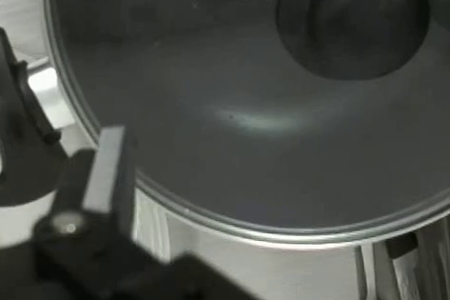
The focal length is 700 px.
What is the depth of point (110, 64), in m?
0.307
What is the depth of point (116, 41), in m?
0.303
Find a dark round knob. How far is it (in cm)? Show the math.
Pixel: (353, 17)
Edge pixels: (278, 6), (428, 6)
Size in the image = 428 - 278 = 150 px
Actual size ≈ 5.6 cm
Distance = focal length · actual size / size in the image = 700 · 5.6 / 150 = 26.1 cm
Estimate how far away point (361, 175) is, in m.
0.343
